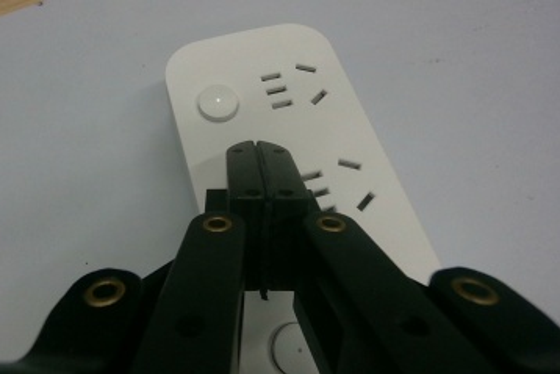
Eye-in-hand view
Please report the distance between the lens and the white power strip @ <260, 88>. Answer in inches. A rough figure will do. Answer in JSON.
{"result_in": 5}
